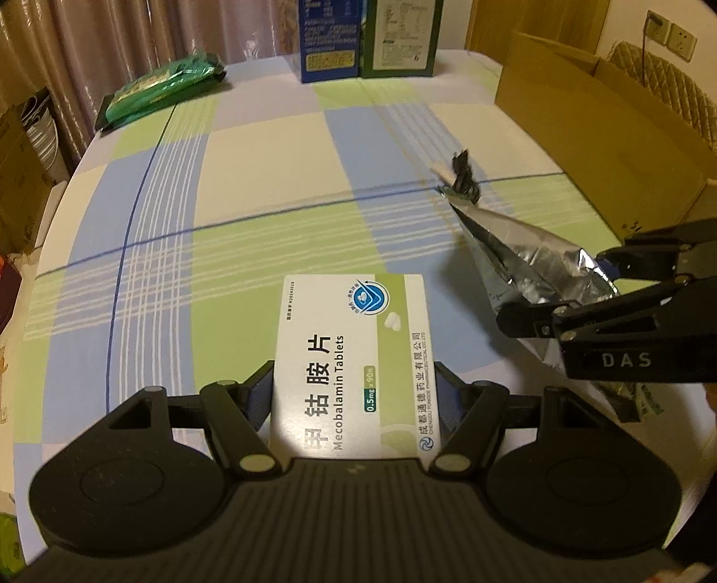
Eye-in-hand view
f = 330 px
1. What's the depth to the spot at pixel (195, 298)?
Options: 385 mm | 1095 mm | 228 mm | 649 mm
228 mm
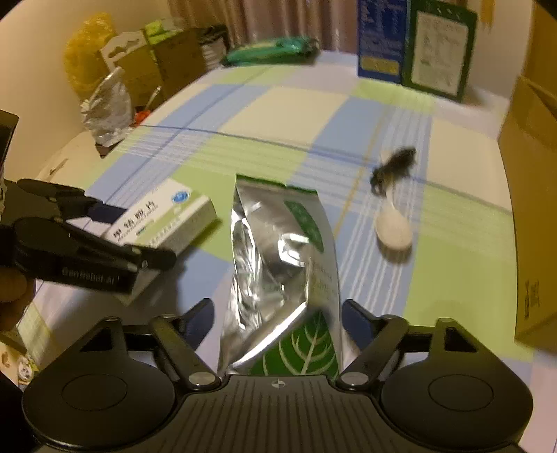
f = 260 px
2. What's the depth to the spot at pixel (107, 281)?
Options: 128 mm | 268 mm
128 mm
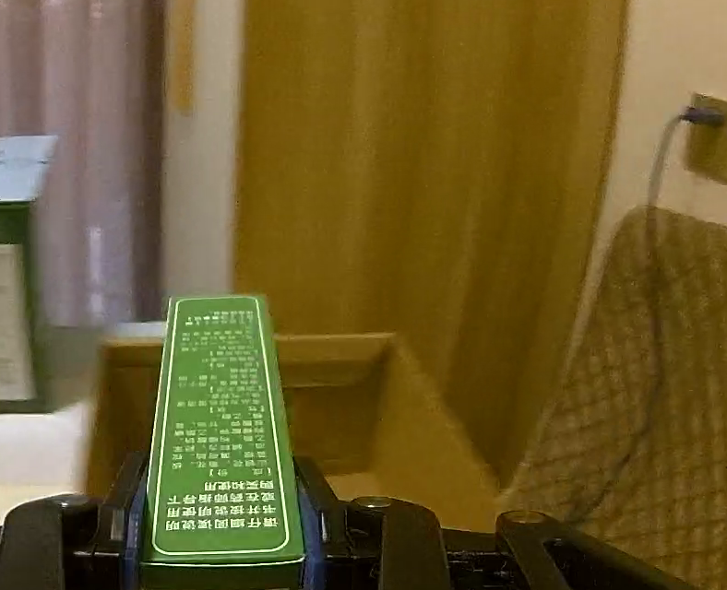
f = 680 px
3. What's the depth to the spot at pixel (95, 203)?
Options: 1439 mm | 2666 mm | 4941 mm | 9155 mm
1439 mm
